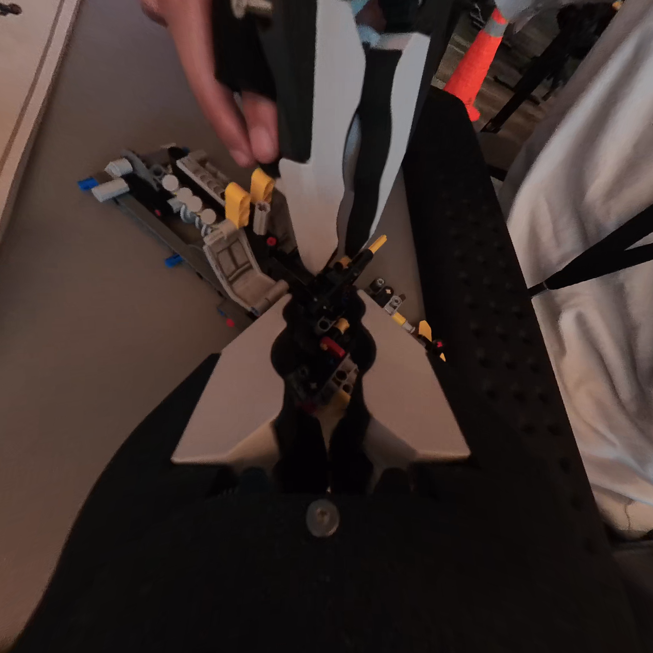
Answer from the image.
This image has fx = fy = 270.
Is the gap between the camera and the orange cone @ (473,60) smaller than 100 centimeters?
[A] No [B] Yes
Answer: [A]
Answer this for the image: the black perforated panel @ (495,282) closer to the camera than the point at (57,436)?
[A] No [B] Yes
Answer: [A]
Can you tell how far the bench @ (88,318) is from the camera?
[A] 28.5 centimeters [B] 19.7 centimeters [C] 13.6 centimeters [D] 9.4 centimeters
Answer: [C]
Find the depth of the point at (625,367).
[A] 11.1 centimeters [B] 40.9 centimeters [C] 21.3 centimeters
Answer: [C]
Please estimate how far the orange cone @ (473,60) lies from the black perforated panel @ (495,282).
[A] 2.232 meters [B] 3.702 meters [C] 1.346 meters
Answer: [A]
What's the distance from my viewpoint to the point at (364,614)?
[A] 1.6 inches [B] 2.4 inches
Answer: [A]
